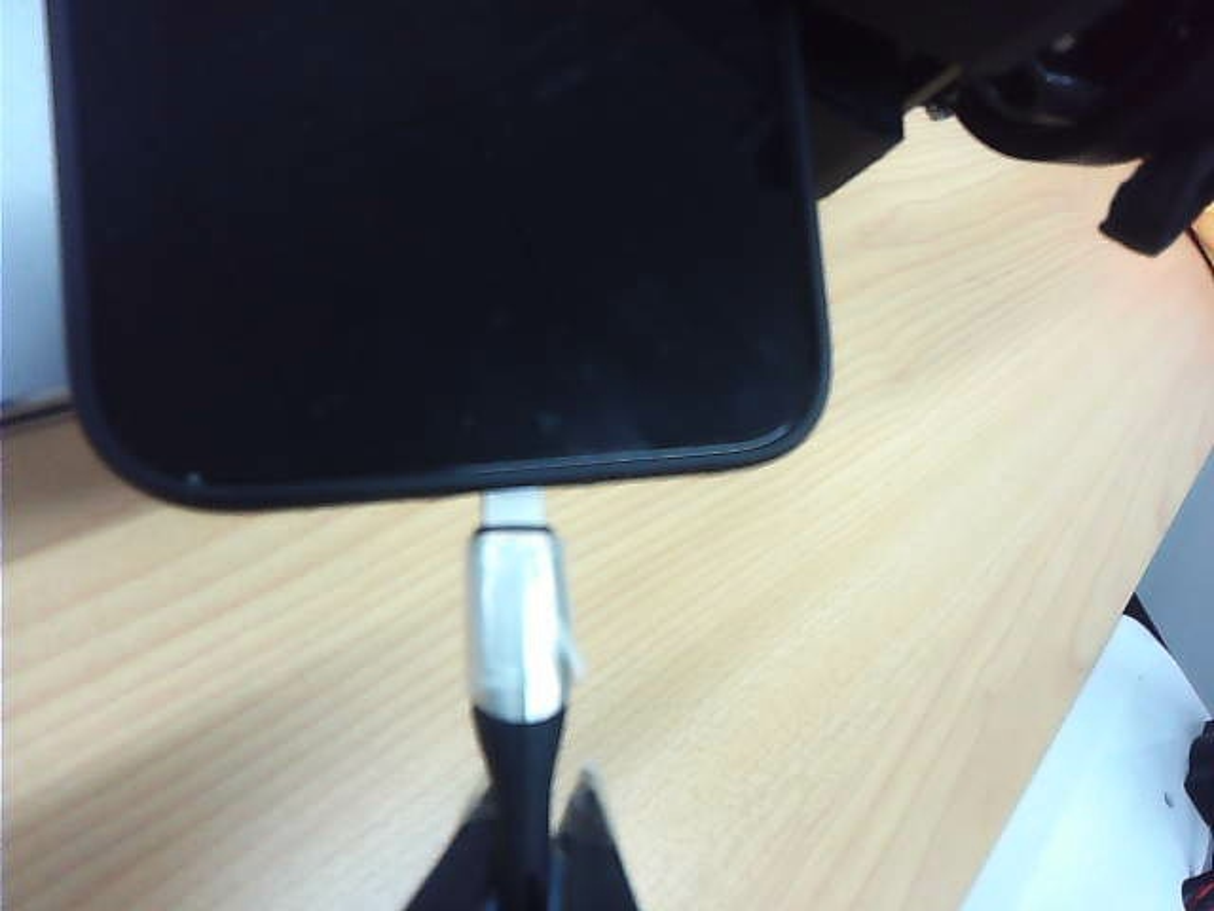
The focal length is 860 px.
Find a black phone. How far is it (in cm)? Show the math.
Position in the image: (446, 228)
Opposite edges: (64, 261), (813, 217)
Size in pixels = sqrt((813 - 64)**2 + (261 - 217)**2) = 750 px
True size ~ 8.0 cm
Depth = focal length * true size / size in pixels = 860 * 8.0 / 750 = 9.2 cm
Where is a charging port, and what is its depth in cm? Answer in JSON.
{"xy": [513, 479], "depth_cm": 8.9}
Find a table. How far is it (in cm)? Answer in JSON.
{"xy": [854, 572], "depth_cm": 27.0}
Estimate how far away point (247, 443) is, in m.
0.081
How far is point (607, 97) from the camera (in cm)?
9.7
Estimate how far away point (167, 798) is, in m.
0.138
